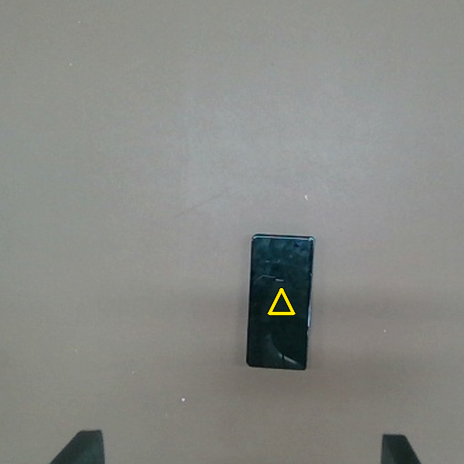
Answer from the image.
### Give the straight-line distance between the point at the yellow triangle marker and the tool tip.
38.4 cm.

